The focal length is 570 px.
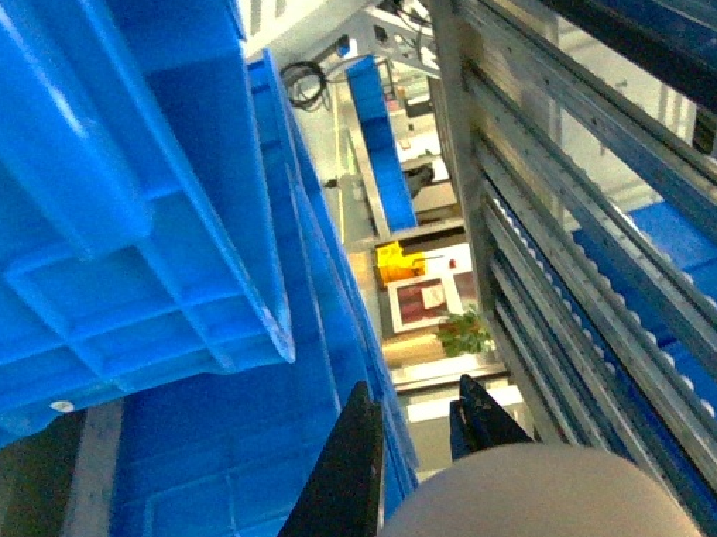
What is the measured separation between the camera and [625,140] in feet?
1.937

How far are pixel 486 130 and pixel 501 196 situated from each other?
0.138m

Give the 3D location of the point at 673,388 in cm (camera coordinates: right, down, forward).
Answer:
(38.4, 14.7, 69.1)

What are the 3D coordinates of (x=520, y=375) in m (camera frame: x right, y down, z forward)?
(0.370, 0.246, 1.305)

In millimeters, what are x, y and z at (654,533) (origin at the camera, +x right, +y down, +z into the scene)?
(35, 31, 67)

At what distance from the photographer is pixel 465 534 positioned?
6.9 centimetres

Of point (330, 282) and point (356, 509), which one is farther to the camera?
point (330, 282)

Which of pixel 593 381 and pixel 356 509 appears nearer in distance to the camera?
pixel 356 509

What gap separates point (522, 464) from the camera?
0.259 ft

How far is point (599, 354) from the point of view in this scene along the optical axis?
0.899 metres

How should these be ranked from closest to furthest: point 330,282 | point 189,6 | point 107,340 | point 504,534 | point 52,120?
point 504,534
point 52,120
point 107,340
point 189,6
point 330,282

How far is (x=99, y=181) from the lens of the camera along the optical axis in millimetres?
174

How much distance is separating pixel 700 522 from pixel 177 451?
0.625 metres

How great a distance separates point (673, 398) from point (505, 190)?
0.503 metres

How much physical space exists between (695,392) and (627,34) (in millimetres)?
443

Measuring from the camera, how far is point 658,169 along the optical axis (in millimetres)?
551

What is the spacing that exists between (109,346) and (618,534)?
224 millimetres

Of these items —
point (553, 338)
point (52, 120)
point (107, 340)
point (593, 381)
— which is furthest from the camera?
point (553, 338)

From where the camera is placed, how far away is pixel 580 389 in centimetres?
101.4

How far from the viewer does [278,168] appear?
2.345ft

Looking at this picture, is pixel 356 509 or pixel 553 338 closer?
pixel 356 509

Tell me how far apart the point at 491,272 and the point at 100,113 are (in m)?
1.258

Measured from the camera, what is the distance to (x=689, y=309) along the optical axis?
61.5 centimetres
